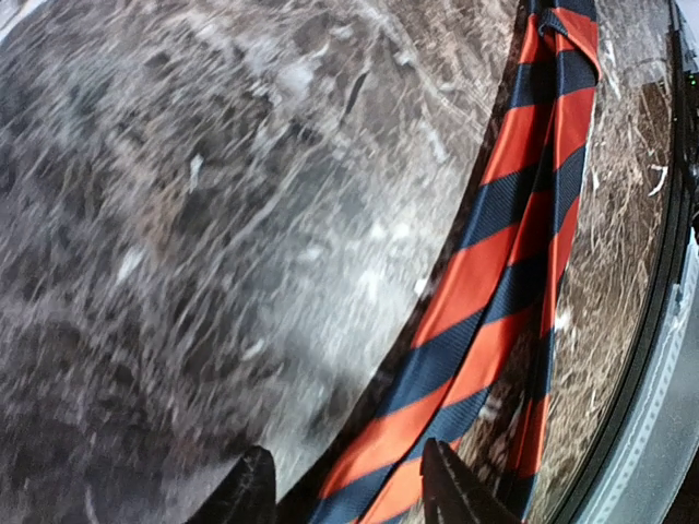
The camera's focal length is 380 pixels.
Pixel [636, 284] sits deeper in the scene than pixel [308, 429], by 3.1 inches.
From the viewpoint of this photo, pixel [206, 106] is 3.5 inches away.
The estimated depth of pixel [198, 25] from the camera is 3.4 inches.
